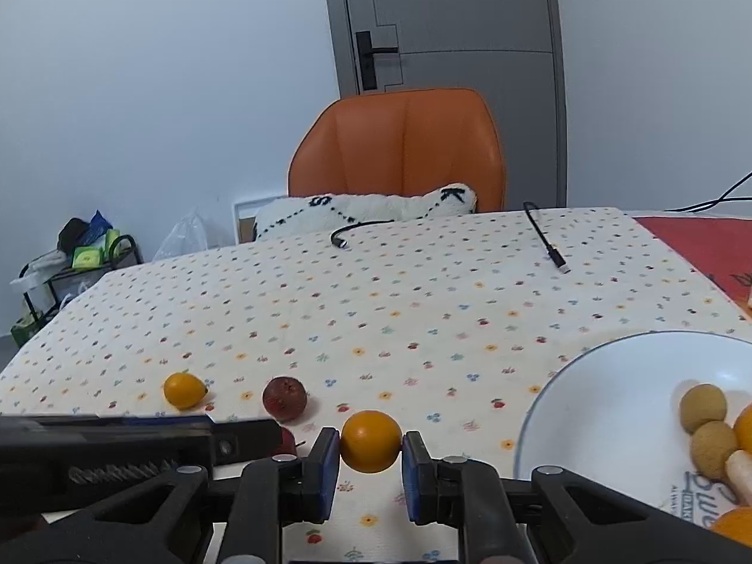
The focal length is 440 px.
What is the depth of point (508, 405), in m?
0.238
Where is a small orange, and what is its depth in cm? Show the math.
Pixel: (369, 441)
Endpoints: (371, 410), (371, 473)
Size in pixels = 473 - 410 = 63 px
Actual size ≈ 2.0 cm
Depth = focal length × actual size / size in pixels = 440 × 2.0 / 63 = 14.0 cm
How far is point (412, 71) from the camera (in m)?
1.429
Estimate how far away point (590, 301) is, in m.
0.320
